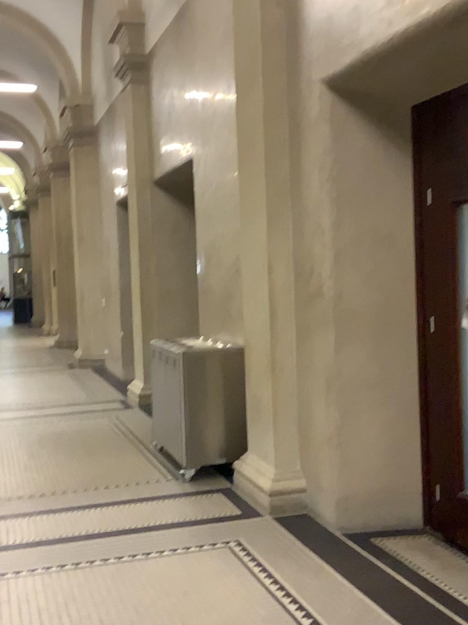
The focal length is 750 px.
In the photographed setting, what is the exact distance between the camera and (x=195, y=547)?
14.4ft

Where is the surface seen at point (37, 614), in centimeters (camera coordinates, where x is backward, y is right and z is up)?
(-359, -94, -144)

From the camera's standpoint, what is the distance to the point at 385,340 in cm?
463

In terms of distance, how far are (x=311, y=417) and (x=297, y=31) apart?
2456mm

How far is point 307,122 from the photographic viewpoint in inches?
180

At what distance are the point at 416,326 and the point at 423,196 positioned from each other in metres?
0.77

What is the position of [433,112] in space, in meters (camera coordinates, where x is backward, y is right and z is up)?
(-4.35, 1.16, 1.16)

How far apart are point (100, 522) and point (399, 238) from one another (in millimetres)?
2578

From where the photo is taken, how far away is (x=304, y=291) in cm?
469

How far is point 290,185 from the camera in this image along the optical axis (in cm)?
489

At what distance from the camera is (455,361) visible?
4.34 meters

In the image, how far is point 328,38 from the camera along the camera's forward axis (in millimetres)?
4269

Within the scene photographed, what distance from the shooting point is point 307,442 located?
15.5ft

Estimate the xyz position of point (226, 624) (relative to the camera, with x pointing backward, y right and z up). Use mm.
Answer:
(-3447, -33, -1419)

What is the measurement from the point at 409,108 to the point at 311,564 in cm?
271

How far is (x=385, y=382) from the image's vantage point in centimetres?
465

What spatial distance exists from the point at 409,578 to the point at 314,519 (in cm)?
93
